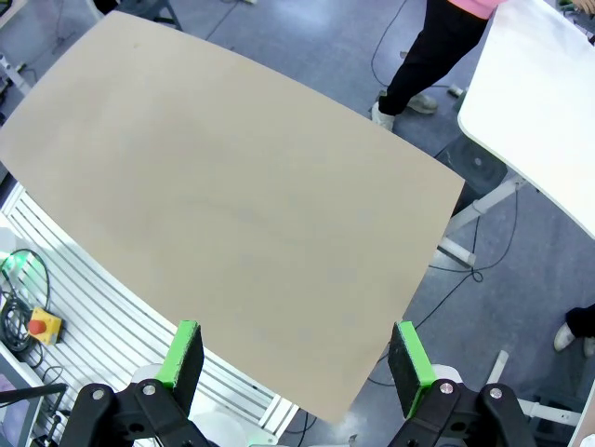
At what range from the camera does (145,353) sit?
702mm

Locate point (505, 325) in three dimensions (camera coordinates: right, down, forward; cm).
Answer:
(108.3, 49.8, 149.3)

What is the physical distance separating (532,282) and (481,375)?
23.78 inches

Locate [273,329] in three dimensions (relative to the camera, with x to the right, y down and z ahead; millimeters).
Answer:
(-47, 183, 606)

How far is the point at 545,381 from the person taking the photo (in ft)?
4.616

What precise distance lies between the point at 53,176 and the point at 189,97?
0.394 m

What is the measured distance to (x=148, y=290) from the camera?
24.04 inches

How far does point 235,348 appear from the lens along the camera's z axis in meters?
0.592

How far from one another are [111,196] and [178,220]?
0.583 feet

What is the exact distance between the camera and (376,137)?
2.399ft

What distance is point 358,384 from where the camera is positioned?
585 millimetres

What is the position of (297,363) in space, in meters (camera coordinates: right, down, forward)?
(-0.004, 0.246, 0.591)

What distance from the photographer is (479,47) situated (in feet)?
6.673

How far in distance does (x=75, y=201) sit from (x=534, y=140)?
1209 millimetres

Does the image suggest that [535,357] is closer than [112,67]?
No

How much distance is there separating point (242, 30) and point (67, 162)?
1.716 metres

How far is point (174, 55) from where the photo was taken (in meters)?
0.775

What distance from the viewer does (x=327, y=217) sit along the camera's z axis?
672mm

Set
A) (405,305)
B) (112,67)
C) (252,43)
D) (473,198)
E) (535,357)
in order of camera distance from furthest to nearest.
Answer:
(252,43) > (535,357) > (473,198) > (112,67) > (405,305)

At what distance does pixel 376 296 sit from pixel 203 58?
2.343ft

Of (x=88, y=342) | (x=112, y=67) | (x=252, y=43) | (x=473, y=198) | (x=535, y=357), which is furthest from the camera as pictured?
(x=252, y=43)

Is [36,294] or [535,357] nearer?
[36,294]
